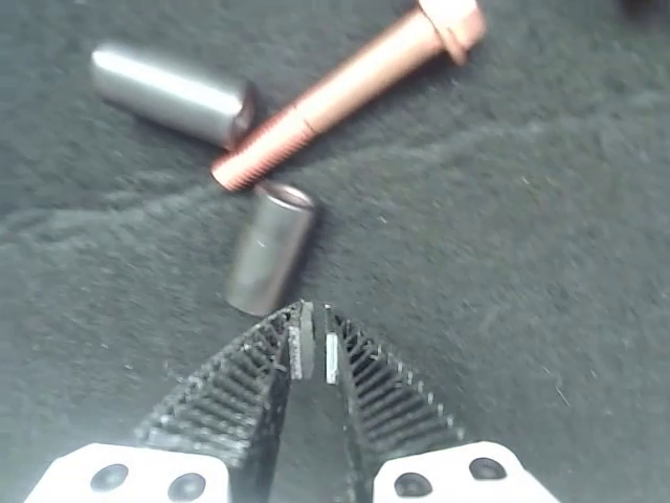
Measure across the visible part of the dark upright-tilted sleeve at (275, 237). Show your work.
Physical size: about 4.3 cm
Endpoints: (251, 315), (291, 187)
Size in the image = sqrt((291 - 251)^2 + (315 - 187)^2) = 134 px
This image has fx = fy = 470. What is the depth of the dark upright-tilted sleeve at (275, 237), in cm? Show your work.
Distance = focal length * physical size / size in the image = 470 * 4.3 / 134 = 15.1 cm
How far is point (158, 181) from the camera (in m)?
0.148
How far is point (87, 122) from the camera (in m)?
0.143
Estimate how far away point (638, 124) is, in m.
0.122
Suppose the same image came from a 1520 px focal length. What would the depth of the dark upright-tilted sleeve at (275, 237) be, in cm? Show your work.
Distance = focal length * physical size / size in the image = 1520 * 4.3 / 134 = 48.8 cm
